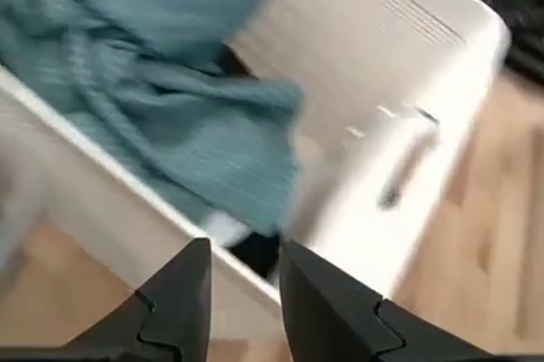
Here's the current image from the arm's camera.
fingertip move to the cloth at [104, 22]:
3.4 inches left, 2.6 inches up and 9.4 inches forward.
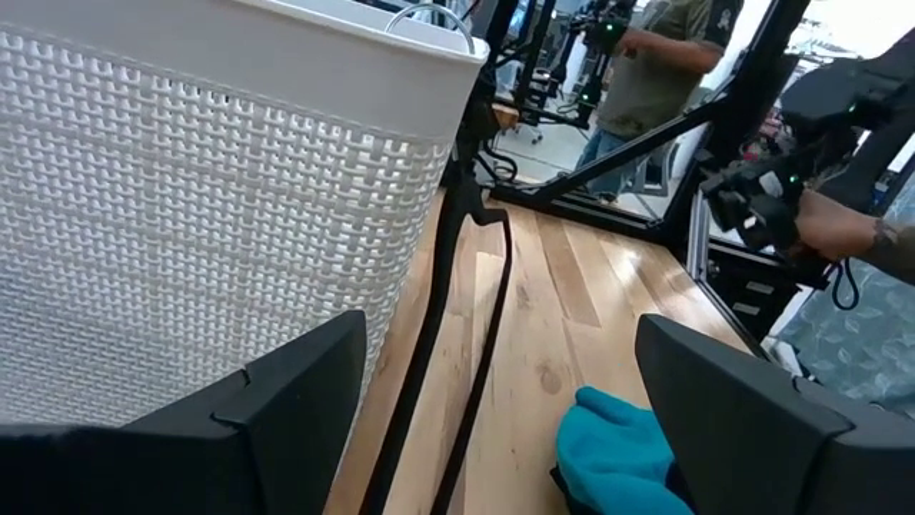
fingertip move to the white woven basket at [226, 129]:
3.2 inches left, 1.8 inches up and 1.9 inches forward.
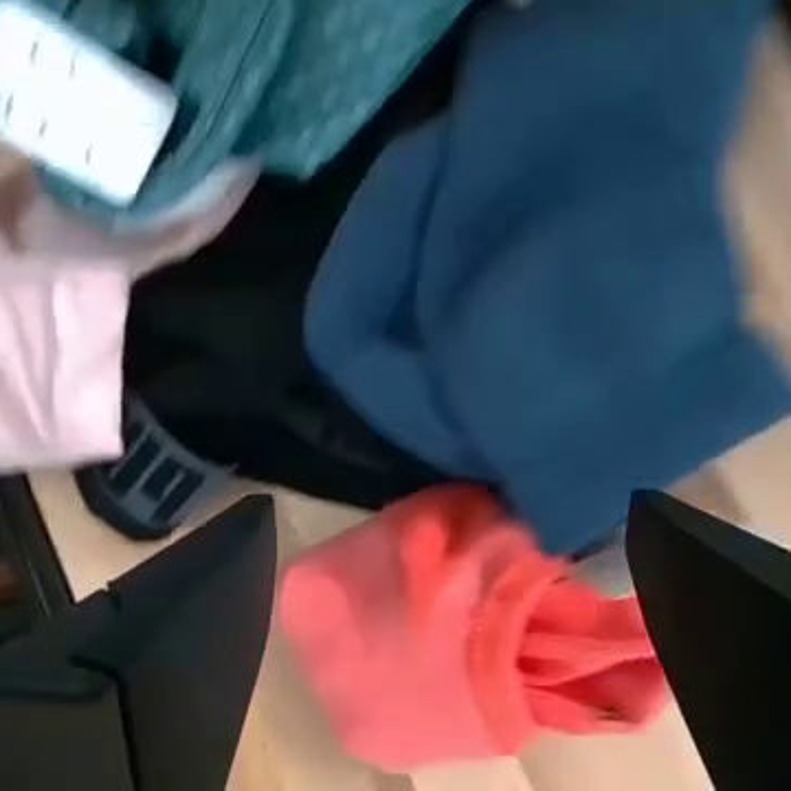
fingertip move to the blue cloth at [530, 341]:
1.0 inches right, 0.2 inches up and 3.1 inches forward.
